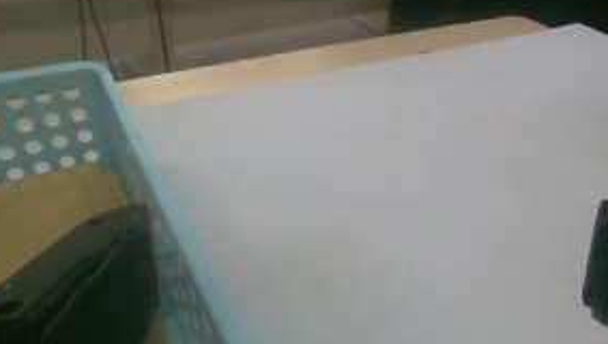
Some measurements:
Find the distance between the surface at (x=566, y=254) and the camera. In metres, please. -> Around 0.296m.
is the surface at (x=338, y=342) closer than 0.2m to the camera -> No.
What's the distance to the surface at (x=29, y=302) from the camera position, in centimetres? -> Around 6.1cm.
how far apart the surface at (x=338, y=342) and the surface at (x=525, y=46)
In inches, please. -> Around 19.2in.
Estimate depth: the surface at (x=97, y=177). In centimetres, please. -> Around 29.7cm.
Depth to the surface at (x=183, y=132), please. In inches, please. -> Around 15.4in.
